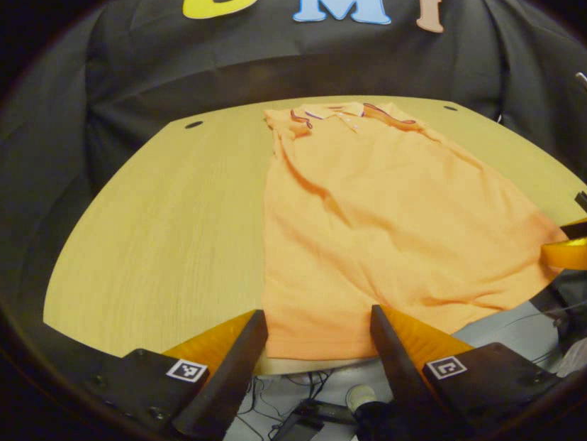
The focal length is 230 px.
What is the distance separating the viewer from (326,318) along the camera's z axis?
0.15m

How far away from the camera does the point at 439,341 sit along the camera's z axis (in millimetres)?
81

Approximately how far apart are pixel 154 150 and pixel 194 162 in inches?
8.83

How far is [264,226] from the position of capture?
0.23 m

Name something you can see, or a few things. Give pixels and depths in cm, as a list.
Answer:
- wooden table [161, 236]: 23.5 cm
- orange polo shirt [381, 214]: 22.5 cm

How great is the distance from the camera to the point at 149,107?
665 millimetres

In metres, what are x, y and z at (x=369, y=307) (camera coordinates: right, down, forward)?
(0.056, 0.077, 0.155)

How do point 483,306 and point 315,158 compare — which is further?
point 315,158

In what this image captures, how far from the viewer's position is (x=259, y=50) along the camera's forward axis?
1.871ft

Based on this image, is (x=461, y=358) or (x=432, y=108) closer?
(x=461, y=358)

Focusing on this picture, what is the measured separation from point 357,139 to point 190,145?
1.191 ft

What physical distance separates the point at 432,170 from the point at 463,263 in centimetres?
18.1

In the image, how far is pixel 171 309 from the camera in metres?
0.16

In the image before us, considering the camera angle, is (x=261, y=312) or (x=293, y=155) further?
(x=293, y=155)

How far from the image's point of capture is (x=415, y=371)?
6.4cm

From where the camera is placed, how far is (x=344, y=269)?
185 mm

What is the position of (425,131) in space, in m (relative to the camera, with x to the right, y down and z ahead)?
(0.271, -0.212, 0.380)

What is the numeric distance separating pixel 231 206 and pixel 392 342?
229mm
